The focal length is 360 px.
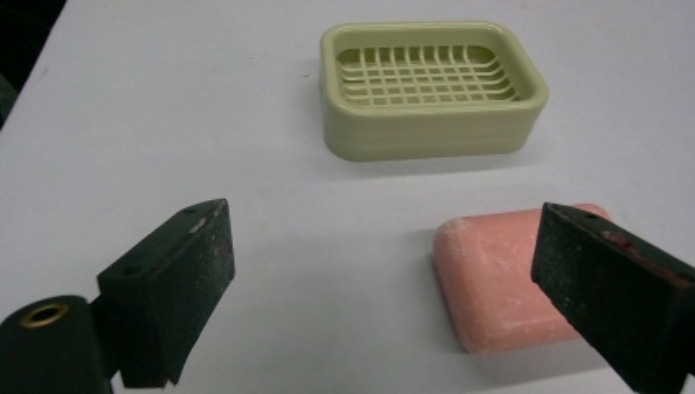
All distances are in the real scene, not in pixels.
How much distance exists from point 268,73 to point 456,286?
18.4 cm

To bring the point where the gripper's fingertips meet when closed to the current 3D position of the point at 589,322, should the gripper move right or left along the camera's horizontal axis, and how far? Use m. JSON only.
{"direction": "right", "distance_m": 0.040}

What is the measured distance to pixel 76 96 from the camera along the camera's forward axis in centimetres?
22.1

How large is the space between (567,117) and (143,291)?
0.832 feet

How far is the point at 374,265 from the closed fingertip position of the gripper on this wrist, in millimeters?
59

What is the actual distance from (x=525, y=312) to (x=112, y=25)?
32.5 centimetres

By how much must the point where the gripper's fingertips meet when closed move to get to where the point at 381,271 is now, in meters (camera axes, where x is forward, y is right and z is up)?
(0.051, 0.006, -0.028)

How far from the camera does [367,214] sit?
7.12 inches

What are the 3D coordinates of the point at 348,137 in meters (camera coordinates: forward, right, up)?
(0.187, 0.001, 0.031)

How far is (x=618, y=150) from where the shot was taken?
213 mm

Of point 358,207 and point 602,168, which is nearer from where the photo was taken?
point 358,207

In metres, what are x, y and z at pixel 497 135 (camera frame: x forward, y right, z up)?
(0.195, 0.084, 0.034)

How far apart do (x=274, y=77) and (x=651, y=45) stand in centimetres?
29.6

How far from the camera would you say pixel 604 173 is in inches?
7.97

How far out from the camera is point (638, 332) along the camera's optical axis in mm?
64

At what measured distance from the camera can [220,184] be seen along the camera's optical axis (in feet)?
0.616

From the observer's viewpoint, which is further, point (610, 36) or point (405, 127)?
point (610, 36)

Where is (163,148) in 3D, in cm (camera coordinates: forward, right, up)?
(20.0, -10.4, 2.7)

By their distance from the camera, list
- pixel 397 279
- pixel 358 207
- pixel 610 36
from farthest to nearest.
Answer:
pixel 610 36 > pixel 358 207 > pixel 397 279

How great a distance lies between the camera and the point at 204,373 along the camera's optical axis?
137mm

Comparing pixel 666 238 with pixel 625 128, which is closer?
pixel 666 238

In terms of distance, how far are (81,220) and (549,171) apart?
24.9 cm

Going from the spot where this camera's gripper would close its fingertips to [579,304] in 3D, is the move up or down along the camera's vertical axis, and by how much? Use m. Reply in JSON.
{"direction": "down", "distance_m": 0.017}

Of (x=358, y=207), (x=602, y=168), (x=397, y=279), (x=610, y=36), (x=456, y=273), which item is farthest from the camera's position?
(x=610, y=36)

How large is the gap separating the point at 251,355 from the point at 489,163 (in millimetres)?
158

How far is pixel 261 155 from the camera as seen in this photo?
20.0 centimetres

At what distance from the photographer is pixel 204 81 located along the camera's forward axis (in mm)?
234
